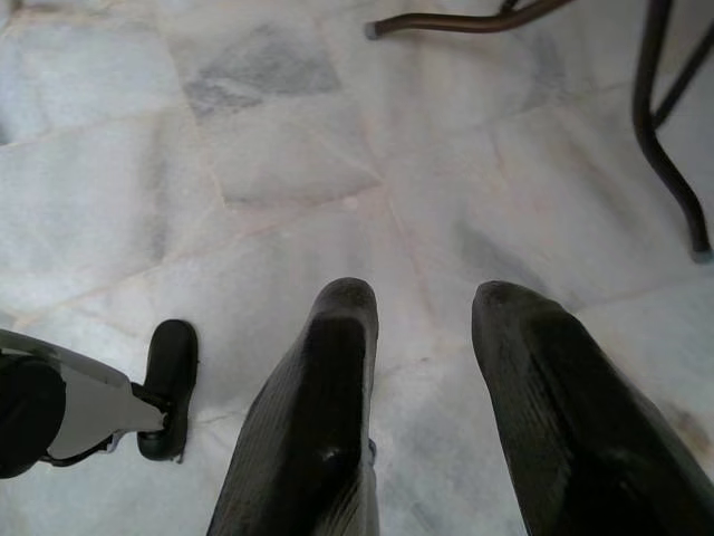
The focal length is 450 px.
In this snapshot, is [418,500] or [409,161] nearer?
[418,500]

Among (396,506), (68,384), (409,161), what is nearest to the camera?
(68,384)

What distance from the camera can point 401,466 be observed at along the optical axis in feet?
2.11

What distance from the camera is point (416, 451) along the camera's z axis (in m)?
0.65

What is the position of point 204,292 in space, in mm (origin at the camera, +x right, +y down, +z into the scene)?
(-232, 45, 689)

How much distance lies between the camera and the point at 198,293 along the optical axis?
2.262 ft

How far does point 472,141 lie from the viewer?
74.1 cm

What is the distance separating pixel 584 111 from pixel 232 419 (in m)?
0.77

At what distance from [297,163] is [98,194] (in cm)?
32.5

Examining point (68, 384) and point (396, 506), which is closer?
point (68, 384)

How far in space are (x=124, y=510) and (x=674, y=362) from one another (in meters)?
0.83

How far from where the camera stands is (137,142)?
745 mm

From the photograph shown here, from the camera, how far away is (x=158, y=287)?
693 millimetres

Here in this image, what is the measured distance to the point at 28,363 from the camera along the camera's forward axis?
33.0cm

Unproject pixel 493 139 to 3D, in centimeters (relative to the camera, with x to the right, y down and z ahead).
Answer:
(22.7, -20.4, 74.5)

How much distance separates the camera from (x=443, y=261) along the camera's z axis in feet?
2.28

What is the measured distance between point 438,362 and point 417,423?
0.09 meters

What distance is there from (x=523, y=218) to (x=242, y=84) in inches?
20.27

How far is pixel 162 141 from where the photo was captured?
0.74m

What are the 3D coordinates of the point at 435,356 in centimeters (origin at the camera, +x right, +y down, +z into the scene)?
(11.8, 13.9, 66.9)

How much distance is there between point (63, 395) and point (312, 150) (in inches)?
19.69

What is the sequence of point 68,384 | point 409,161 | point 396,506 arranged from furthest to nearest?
1. point 409,161
2. point 396,506
3. point 68,384

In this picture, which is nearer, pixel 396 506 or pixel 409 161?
pixel 396 506
